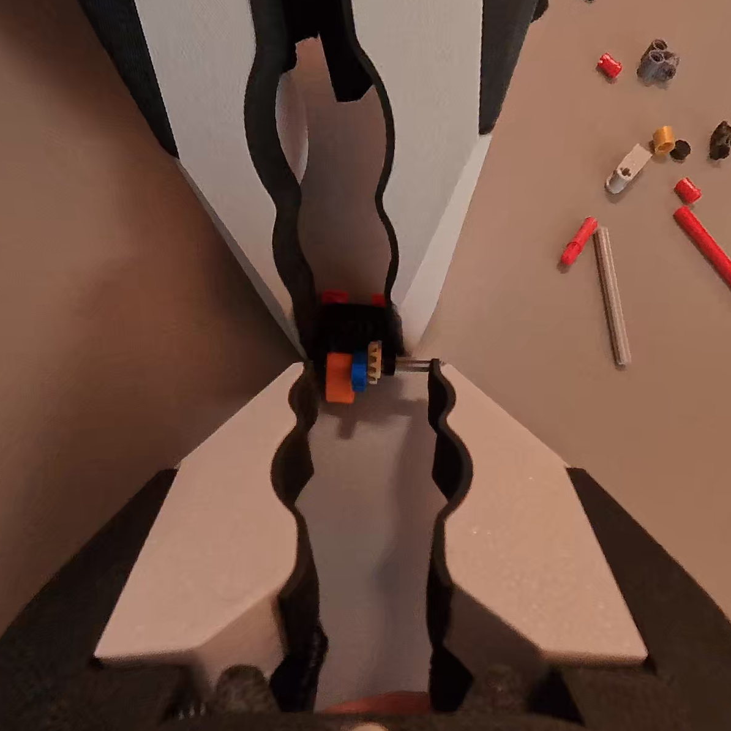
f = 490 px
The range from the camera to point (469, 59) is 4.0 in.
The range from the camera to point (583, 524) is 3.1 in.
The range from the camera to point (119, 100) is 7.3 in.
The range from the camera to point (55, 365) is 5.9 in.
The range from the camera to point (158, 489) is 3.4 in.
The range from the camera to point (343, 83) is 5.2 in.
